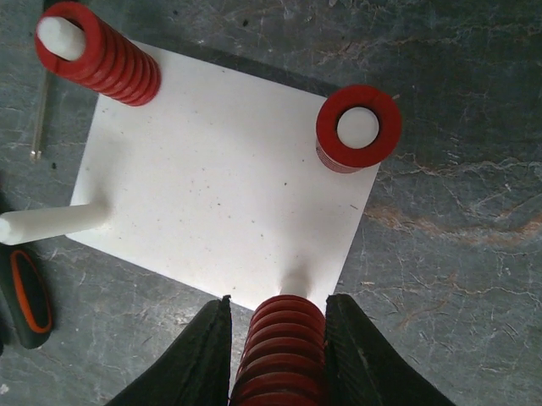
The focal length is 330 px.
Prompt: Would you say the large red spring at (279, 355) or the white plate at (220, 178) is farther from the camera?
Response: the white plate

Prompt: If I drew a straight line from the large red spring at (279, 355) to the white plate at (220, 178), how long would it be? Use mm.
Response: 110 mm

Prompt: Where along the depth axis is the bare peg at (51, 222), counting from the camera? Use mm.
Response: 153 mm

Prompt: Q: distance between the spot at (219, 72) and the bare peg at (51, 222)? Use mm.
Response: 110 mm

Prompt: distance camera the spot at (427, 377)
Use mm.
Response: 189 mm

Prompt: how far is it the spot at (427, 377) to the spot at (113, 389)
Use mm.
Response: 195 mm

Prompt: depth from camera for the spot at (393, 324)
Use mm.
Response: 190 mm

